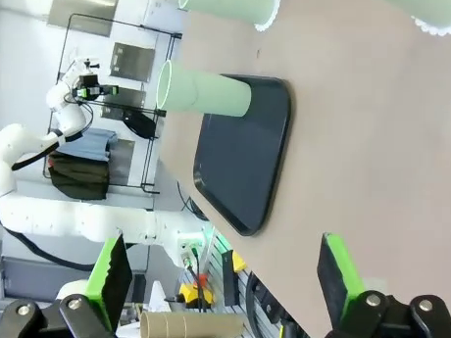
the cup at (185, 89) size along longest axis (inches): 6.8
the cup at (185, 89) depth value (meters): 0.579
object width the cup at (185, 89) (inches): 2.7
